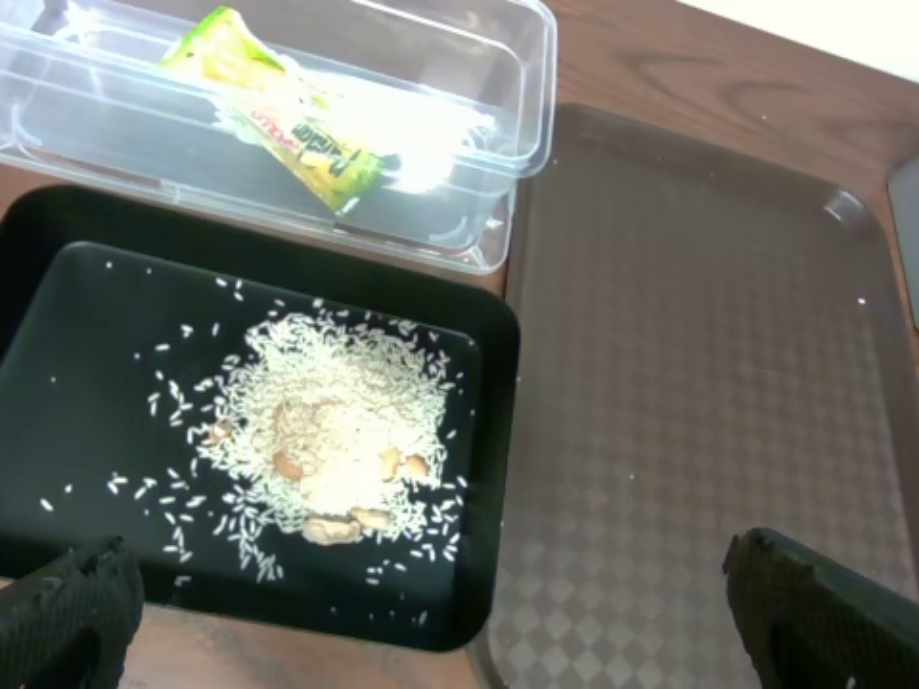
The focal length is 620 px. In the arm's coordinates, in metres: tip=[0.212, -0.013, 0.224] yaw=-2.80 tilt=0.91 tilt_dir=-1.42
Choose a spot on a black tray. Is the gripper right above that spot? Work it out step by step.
Black tray: at (23, 420)
Going straight down, the gripper lands at: (312, 608)
Gap right in the image: about -0.148 m
Gap up in the image: about 0.082 m
Image right, in the arm's axes = (cos(yaw), sin(yaw)) = (cos(-2.80), sin(-2.80)) = (-0.942, -0.335)
Image up, in the arm's axes = (-sin(yaw), cos(yaw)) = (0.335, -0.942)
Move = gap right * image right + gap up * image up = -0.148 * (-0.942, -0.335) + 0.082 * (0.335, -0.942) = (0.167, -0.028) m
New position = tip + move = (0.212, -0.013) + (0.167, -0.028) = (0.379, -0.041) m
Length of the move = sqrt(0.167^2 + (-0.028)^2) = 0.169 m
Lined up (within 0.02 m)? 0.169 >= 0.02, so no
